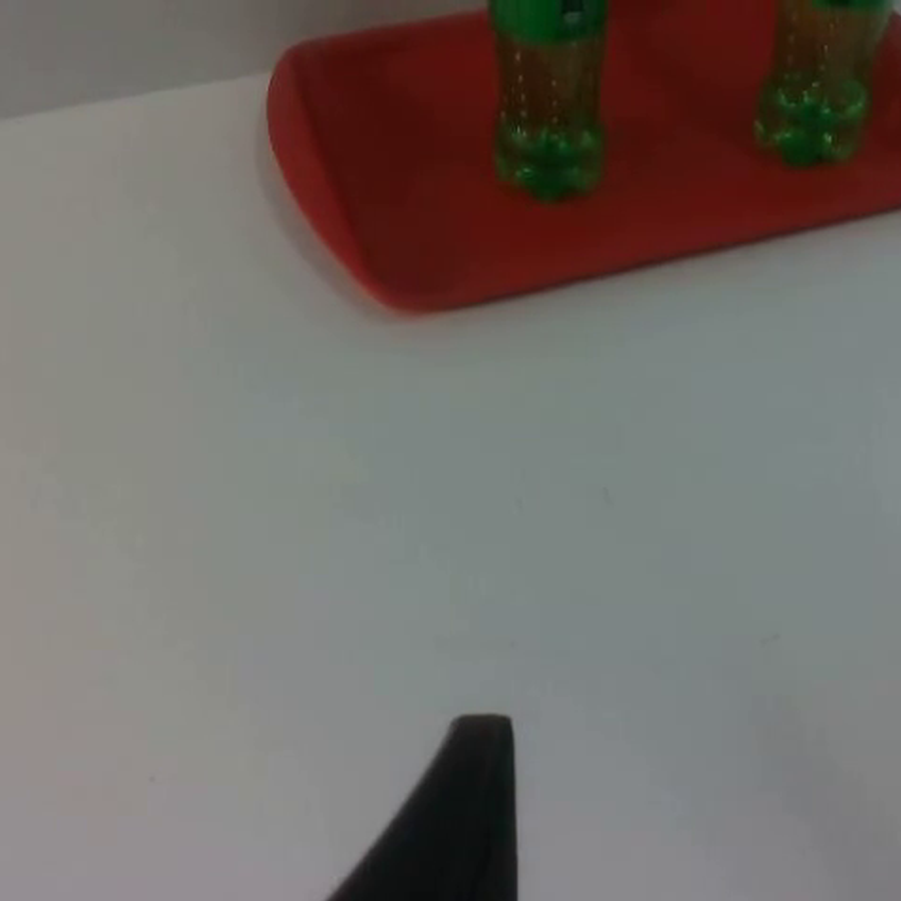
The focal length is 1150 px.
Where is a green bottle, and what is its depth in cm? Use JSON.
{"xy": [550, 38], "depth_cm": 56.1}
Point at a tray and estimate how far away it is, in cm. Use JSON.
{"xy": [378, 114], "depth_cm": 68.6}
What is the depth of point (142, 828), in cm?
41.1
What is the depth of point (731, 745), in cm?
43.4
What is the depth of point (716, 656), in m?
0.458
